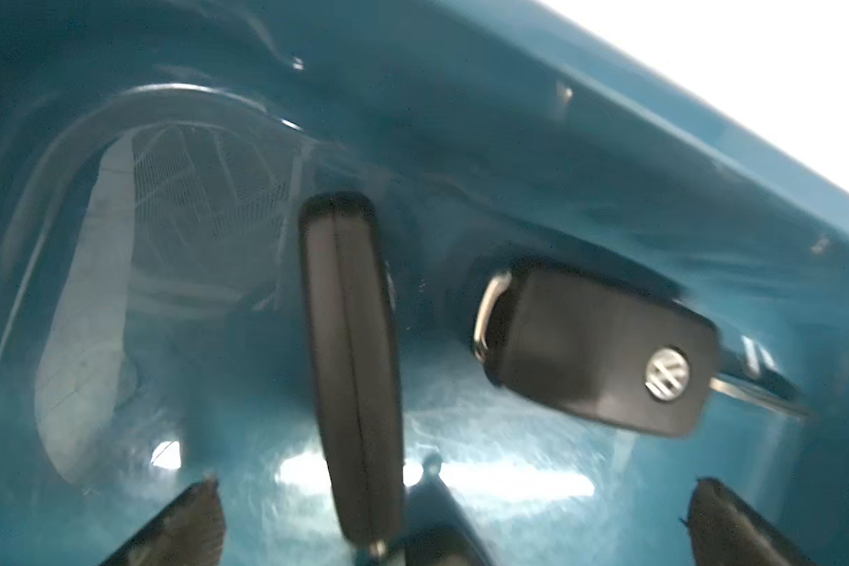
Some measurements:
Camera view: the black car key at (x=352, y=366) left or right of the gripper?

The black car key at (x=352, y=366)? left.

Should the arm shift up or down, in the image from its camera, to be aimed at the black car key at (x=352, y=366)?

It has to go up to point at the black car key at (x=352, y=366).

